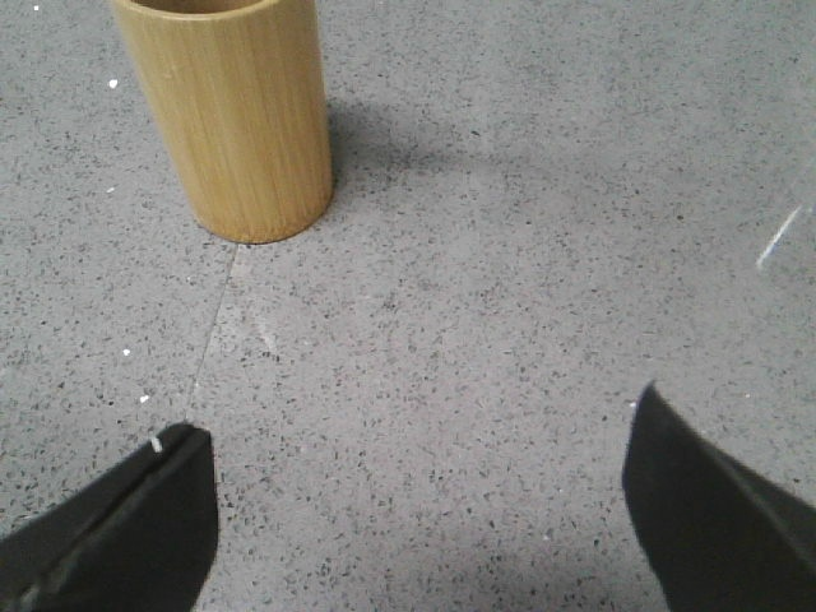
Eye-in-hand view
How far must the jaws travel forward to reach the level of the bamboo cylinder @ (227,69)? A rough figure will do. Roughly 162 millimeters
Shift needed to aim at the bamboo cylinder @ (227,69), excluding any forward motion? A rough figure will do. 73 millimeters to the left / 65 millimeters up
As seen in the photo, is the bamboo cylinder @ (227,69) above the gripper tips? Yes
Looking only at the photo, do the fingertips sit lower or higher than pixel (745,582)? Higher
